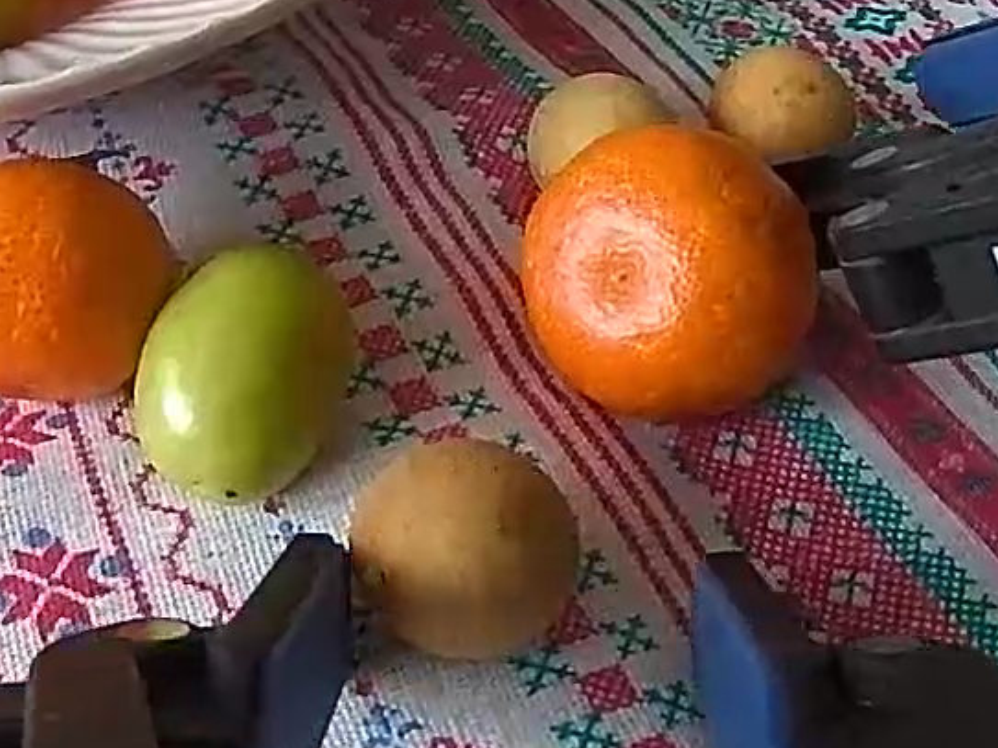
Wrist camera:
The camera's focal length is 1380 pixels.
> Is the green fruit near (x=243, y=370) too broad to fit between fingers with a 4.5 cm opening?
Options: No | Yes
No
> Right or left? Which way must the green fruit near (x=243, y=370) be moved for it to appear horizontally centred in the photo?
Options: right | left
right
